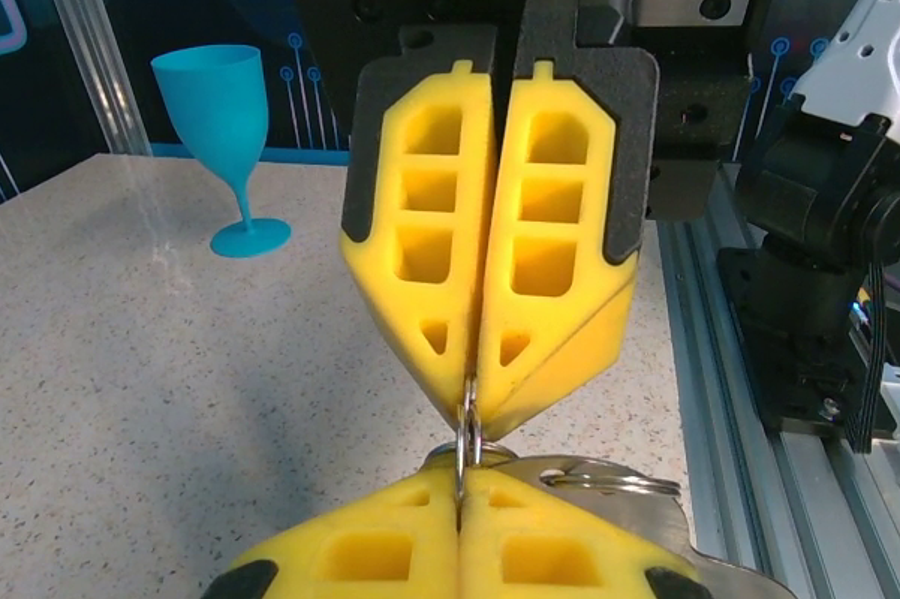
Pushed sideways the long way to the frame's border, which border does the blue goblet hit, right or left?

right

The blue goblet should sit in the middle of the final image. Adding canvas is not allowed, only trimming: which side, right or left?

right

